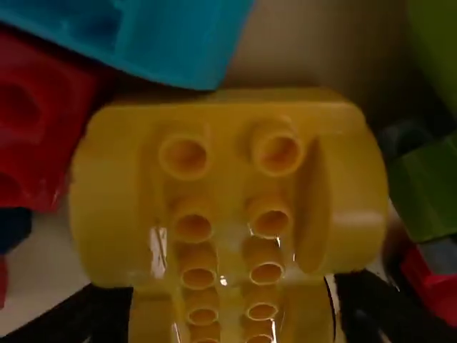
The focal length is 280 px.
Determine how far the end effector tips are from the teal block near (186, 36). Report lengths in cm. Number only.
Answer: 7.6
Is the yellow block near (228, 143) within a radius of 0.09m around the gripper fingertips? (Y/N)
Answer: Y
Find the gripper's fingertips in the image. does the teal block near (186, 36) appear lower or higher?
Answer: higher
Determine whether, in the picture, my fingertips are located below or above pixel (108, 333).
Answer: above
